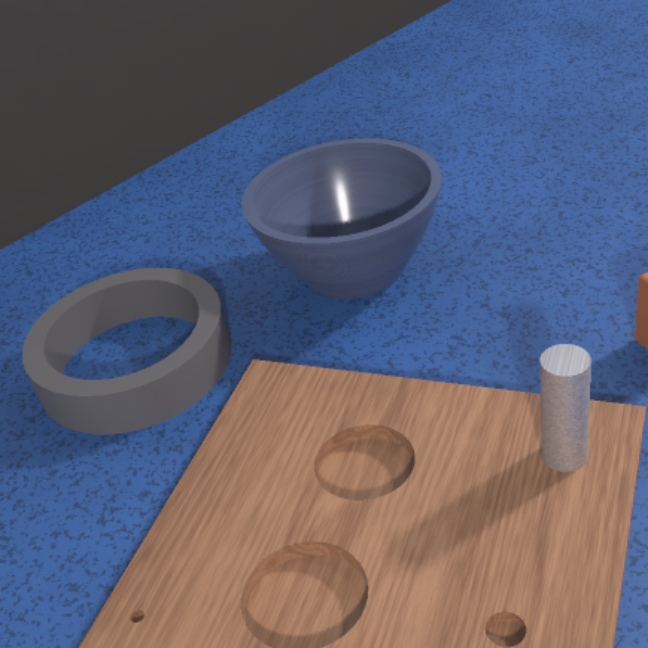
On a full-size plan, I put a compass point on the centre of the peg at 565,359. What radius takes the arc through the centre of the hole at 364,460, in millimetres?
approximately 78 millimeters

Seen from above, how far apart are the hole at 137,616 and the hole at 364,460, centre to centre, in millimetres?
approximately 105 millimeters

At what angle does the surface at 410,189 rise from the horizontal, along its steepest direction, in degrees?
approximately 66 deg

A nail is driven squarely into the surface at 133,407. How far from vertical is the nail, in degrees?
approximately 90 deg

